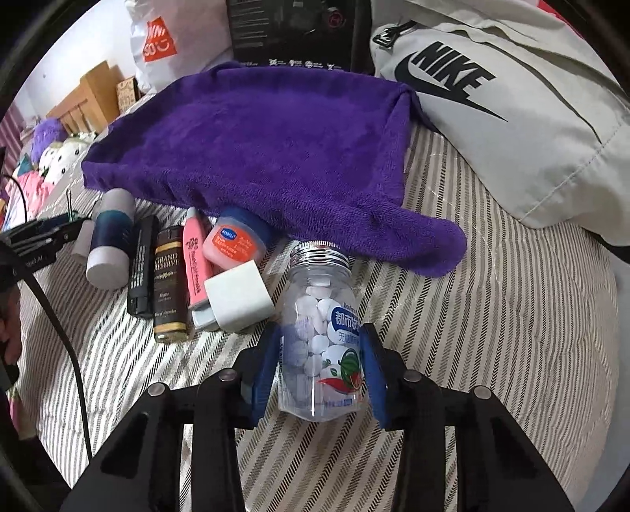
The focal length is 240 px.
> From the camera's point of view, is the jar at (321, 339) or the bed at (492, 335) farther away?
The bed sits farther back.
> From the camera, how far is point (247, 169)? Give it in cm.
It's 17.3 centimetres away.
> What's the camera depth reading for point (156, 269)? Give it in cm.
Its depth is about 12.9 centimetres.
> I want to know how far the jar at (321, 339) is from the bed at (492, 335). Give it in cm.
About 11.4 centimetres apart.
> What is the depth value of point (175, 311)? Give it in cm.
Close to 11.9 centimetres.
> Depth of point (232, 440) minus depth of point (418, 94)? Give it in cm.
Around -13.7 centimetres, I think.
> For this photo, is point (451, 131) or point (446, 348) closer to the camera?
Looks like point (446, 348).
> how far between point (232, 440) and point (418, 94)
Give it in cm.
It's about 28.9 centimetres.
